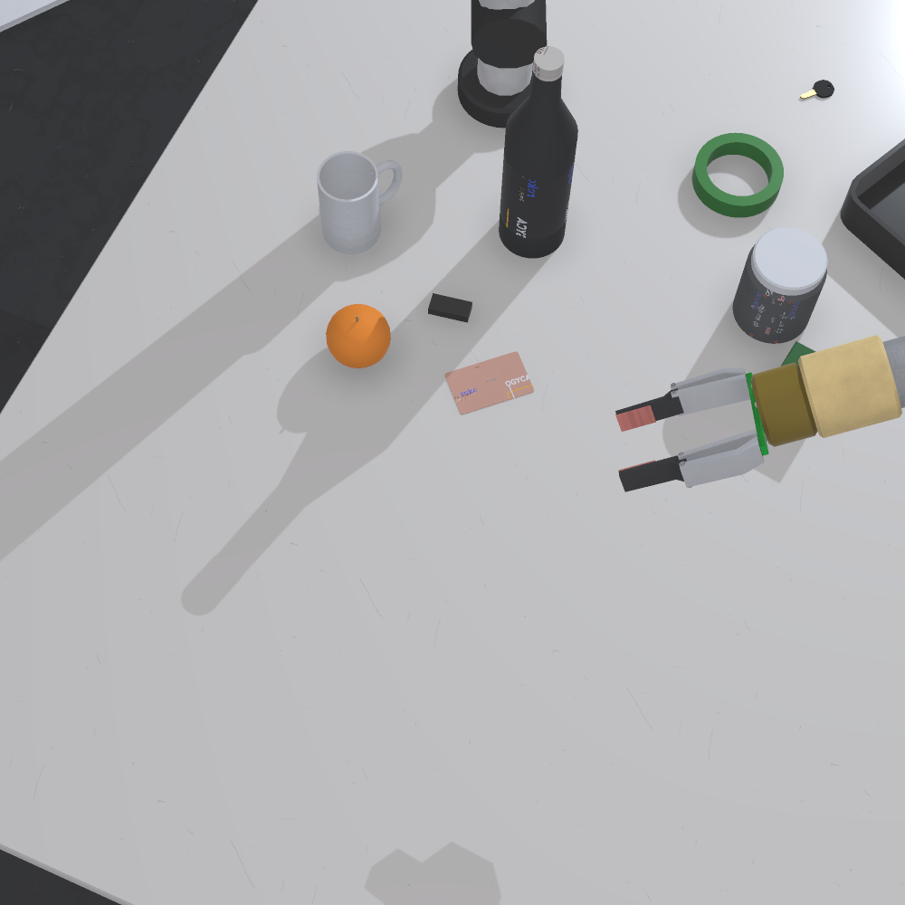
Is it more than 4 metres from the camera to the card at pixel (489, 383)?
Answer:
no
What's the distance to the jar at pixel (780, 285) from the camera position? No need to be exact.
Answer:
1.7 metres
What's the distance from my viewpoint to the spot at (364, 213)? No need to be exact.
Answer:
1.8 metres
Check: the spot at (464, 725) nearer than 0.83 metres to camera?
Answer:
no
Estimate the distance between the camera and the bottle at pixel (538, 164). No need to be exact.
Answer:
1.7 metres
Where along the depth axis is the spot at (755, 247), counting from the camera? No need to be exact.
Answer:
1.7 metres
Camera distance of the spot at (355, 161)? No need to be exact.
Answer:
1.8 metres
